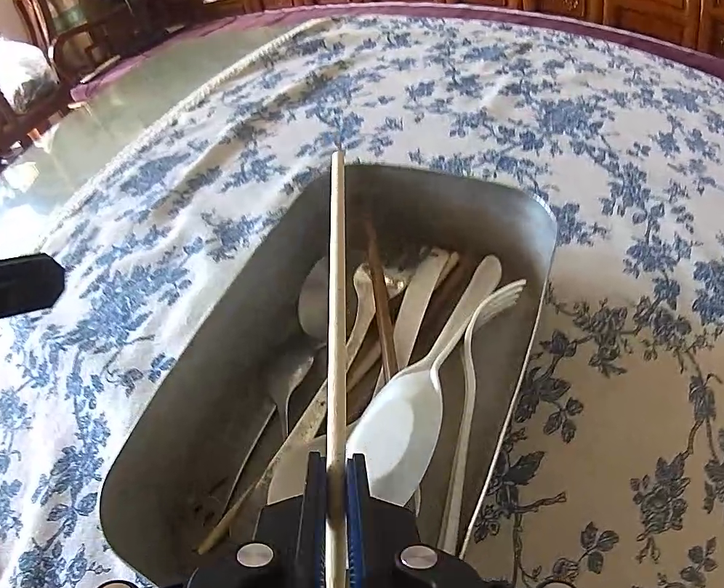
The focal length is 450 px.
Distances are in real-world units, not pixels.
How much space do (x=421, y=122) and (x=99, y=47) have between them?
5.357ft

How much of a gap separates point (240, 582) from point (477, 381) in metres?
0.151

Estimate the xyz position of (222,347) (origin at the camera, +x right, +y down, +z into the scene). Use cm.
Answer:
(-5.9, 2.2, 18.3)

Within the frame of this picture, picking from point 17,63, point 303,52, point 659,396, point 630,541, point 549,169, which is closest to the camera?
point 630,541

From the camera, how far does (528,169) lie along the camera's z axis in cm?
29.8

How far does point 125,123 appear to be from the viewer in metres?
0.512

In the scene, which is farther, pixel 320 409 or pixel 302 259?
pixel 302 259

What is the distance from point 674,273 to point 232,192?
31.2 cm

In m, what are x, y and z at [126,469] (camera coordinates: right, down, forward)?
(-0.087, 0.063, 0.139)

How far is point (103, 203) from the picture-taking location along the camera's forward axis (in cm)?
37.0

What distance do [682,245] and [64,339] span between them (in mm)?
416

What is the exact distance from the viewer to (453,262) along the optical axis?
0.235m

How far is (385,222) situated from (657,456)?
0.182m

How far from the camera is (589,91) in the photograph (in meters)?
0.380

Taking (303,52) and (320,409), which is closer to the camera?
(320,409)

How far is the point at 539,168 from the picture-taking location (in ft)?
0.975

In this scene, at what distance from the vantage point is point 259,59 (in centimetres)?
54.5

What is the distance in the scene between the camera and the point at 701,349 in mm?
188

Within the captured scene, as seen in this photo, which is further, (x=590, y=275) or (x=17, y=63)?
(x=17, y=63)

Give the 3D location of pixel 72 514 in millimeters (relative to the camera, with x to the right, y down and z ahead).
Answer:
(-152, 111, 176)

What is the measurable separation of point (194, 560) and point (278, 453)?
0.201ft

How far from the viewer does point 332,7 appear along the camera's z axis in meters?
1.194

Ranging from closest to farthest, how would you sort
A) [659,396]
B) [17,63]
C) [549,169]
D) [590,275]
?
[659,396] < [590,275] < [549,169] < [17,63]
